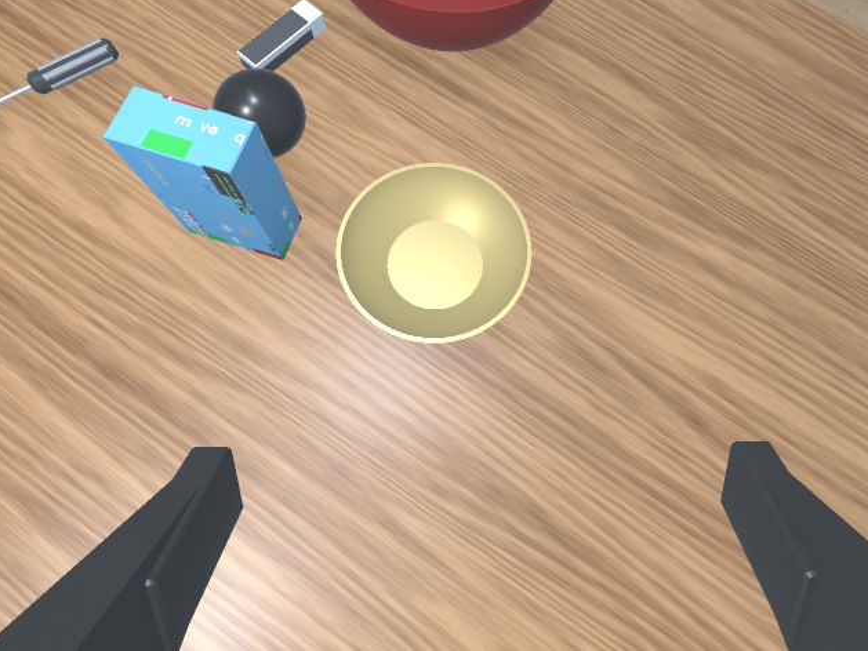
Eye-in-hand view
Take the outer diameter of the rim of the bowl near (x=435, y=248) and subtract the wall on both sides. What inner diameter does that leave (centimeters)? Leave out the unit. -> 11.2
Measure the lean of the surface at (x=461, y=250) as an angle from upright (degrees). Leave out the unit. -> 90
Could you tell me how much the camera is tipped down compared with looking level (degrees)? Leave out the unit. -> 74
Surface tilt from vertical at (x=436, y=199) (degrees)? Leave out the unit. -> 51
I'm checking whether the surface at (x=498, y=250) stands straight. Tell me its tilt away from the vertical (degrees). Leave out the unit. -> 52
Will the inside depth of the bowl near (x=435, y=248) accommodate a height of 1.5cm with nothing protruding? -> Yes.
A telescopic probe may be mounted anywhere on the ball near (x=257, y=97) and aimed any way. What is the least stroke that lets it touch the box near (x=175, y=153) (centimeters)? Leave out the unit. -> 2.1
